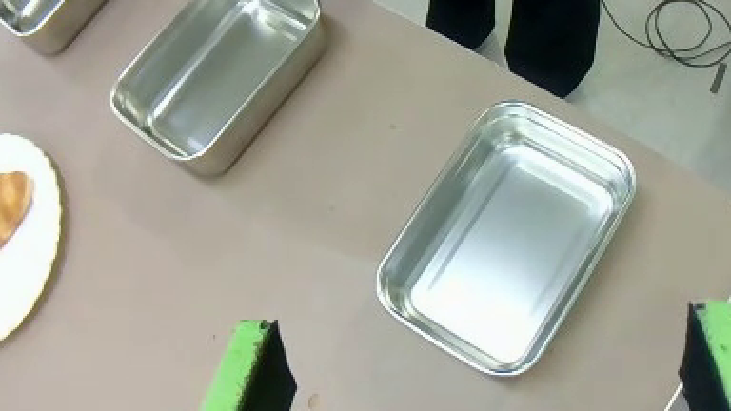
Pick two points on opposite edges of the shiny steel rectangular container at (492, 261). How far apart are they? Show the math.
True size ≈ 18.7 cm
Edge pixels: (439, 344), (574, 128)
Size in pixels = √((574 − 439)² + (344 − 128)²) = 255 px
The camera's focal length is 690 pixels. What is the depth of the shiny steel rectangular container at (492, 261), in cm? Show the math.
Distance from the camera = focal length × true size / size in pixels = 690 × 18.7 / 255 = 50.6 cm
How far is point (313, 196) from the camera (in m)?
0.553
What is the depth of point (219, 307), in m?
0.523
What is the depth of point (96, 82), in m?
0.618
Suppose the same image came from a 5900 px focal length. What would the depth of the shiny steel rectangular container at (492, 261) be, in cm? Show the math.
Distance from the camera = focal length × true size / size in pixels = 5900 × 18.7 / 255 = 432.7 cm
